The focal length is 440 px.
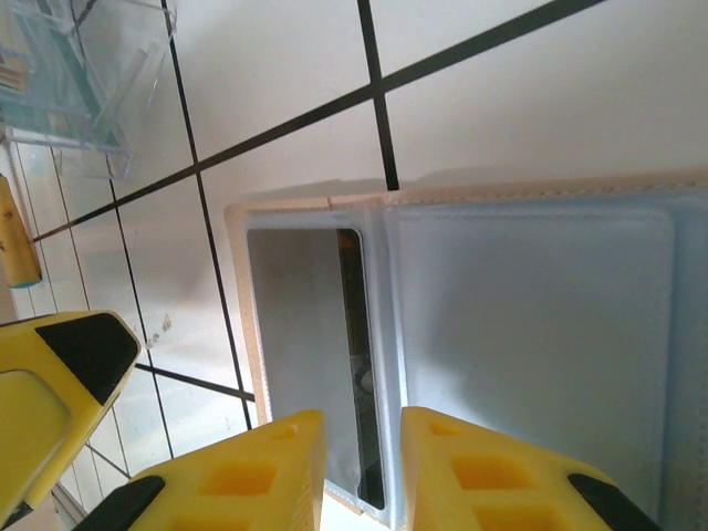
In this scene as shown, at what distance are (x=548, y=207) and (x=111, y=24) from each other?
226mm

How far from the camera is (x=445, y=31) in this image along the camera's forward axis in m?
0.098

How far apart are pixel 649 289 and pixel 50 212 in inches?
15.89

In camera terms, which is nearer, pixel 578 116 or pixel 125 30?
pixel 578 116

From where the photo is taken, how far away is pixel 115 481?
372 millimetres

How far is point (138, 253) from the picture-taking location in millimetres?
243

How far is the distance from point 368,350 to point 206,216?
0.102 metres

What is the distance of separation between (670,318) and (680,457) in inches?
1.03

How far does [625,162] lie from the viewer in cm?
8.0

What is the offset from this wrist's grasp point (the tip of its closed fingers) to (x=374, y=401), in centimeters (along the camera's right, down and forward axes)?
(0.4, 0.3, 3.2)

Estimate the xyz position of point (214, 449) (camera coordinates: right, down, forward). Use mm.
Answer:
(-23, 30, 72)

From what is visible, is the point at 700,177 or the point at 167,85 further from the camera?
the point at 167,85

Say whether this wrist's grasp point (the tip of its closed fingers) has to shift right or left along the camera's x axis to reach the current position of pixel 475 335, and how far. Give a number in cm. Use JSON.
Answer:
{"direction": "right", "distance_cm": 2.6}

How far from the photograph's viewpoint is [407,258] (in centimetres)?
10.9

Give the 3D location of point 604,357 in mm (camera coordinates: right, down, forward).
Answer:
(48, 17, 83)

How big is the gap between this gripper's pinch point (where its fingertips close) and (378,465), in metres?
0.043

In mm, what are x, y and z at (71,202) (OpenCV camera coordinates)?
(-201, -48, 307)

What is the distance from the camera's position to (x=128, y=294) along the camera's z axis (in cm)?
26.5

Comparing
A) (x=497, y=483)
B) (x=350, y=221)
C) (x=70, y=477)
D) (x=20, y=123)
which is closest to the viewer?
(x=497, y=483)

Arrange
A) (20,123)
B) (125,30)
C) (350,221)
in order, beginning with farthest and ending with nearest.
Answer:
(125,30), (20,123), (350,221)

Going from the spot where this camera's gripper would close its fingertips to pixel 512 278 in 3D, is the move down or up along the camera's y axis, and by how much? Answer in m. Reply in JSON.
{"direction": "up", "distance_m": 0.033}

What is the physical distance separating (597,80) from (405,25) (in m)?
0.047

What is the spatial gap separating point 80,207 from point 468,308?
295 mm

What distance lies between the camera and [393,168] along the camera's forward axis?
115 mm

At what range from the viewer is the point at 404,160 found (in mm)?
112

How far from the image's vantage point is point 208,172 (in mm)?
176

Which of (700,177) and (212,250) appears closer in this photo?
(700,177)
